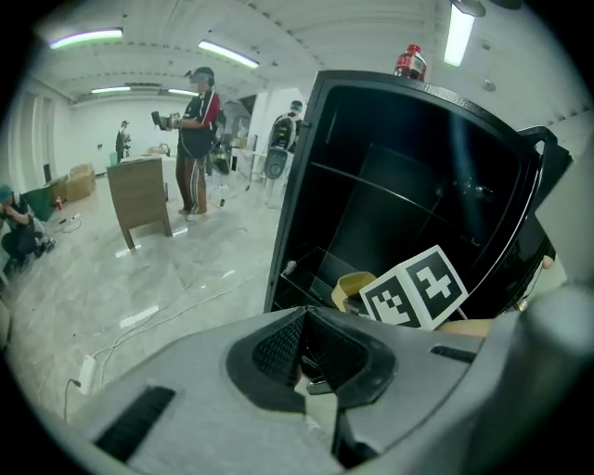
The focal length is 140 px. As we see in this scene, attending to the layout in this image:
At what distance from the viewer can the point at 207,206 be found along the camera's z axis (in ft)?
5.788

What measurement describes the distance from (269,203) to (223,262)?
1528mm

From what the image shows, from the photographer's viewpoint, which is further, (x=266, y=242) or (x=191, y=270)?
(x=266, y=242)

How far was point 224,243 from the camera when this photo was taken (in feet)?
4.153

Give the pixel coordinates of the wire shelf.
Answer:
(391,192)

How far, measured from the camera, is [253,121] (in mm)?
3306

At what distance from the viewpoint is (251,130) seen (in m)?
3.481

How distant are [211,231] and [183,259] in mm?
473

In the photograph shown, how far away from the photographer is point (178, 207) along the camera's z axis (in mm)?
1538

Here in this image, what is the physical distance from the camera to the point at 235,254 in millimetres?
1192

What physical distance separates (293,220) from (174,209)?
6.806 feet

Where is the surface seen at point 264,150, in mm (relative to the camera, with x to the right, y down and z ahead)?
(-1008, -2332, 3342)

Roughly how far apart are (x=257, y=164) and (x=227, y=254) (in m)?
3.294

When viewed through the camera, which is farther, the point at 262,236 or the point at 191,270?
the point at 262,236

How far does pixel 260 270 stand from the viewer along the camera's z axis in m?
1.125

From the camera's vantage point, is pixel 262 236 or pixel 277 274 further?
pixel 262 236

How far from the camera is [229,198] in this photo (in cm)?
219.7

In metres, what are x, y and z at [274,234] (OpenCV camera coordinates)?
(-0.336, -0.041, 1.639)
